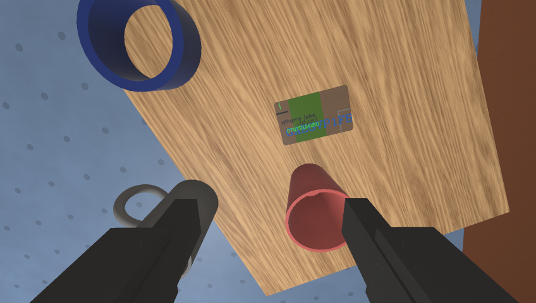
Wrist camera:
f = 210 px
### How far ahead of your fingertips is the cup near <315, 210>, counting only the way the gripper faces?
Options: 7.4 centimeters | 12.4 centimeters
12.4 centimeters

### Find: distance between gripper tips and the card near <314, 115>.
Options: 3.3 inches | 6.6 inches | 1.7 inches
6.6 inches

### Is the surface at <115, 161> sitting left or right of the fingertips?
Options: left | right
left

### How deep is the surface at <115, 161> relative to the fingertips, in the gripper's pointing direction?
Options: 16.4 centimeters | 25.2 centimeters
16.4 centimeters

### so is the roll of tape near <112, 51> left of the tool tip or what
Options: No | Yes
Yes

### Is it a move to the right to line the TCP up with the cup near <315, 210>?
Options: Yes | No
Yes

